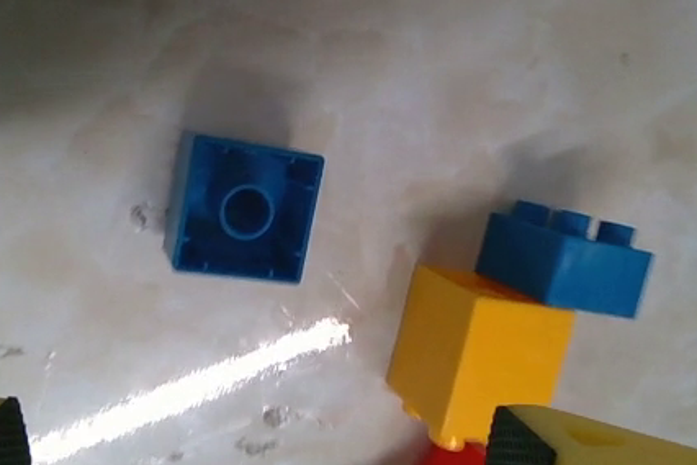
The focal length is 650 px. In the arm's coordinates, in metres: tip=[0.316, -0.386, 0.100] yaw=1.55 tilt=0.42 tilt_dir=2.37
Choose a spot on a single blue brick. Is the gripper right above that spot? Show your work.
Single blue brick: at (247, 210)
Spot straight below the gripper: (167, 282)
Gap right in the image ≈ 0.017 m
Gap up in the image ≈ 0.021 m
Image right, in the arm's axes = (cos(yaw), sin(yaw)) = (cos(1.55), sin(1.55)) = (0.021, 1.000)
Image up, in the arm's axes = (-sin(yaw), cos(yaw)) = (-1.000, 0.021)
Move = gap right · image right + gap up · image up = 0.017 · (0.021, 1.000) + 0.021 · (-1.000, 0.021) = (-0.021, 0.017) m
New position = tip + move = (0.316, -0.386) + (-0.021, 0.017) = (0.295, -0.369) m
Length of the move = √((-0.021)² + 0.017²) = 0.027 m
Lined up (within 0.02 m)? 0.027 ≥ 0.02, so no
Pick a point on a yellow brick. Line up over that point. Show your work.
Yellow brick: at (478, 347)
Spot straight below the gripper: (167, 282)
Gap right in the image ≈ 0.074 m
Gap up in the image ≈ -0.014 m
Image right, in the arm's axes = (cos(yaw), sin(yaw)) = (cos(1.55), sin(1.55)) = (0.021, 1.000)
Image up, in the arm's axes = (-sin(yaw), cos(yaw)) = (-1.000, 0.021)
Move = gap right · image right + gap up · image up = 0.074 · (0.021, 1.000) + (-0.014) · (-1.000, 0.021) = (0.016, 0.074) m
New position = tip + move = (0.316, -0.386) + (0.016, 0.074) = (0.332, -0.312) m
Length of the move = √(0.016² + 0.074²) = 0.076 m
Lined up to begin with (within 0.02 m)? 0.076 ≥ 0.02, so no
